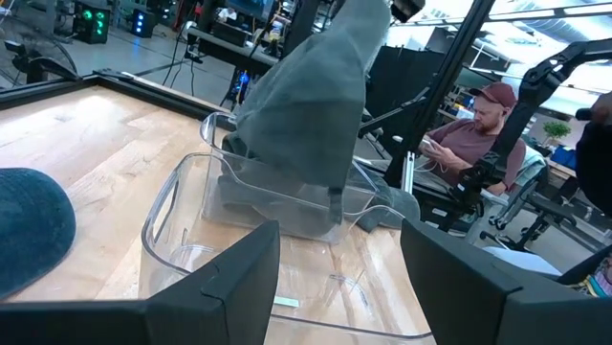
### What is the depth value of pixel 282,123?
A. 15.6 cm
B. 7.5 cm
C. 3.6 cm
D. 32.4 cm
D

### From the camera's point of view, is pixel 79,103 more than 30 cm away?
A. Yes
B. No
A

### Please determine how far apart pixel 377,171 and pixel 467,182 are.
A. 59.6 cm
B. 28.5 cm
B

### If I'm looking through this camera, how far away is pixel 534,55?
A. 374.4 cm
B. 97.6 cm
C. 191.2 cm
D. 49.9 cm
A

